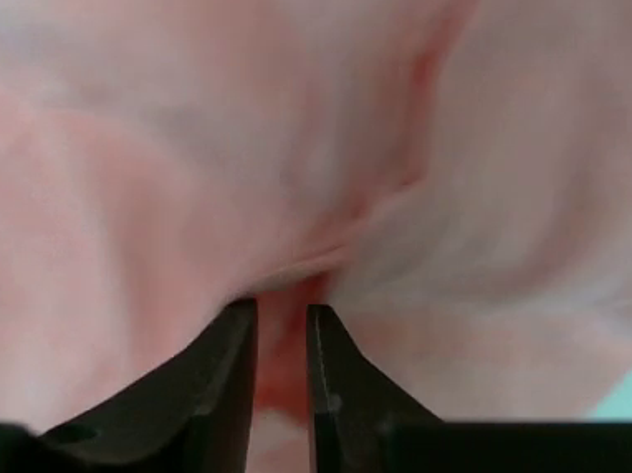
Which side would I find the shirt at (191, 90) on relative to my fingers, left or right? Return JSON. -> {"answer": "left"}
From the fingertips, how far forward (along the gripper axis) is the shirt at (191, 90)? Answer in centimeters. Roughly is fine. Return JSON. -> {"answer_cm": 4}
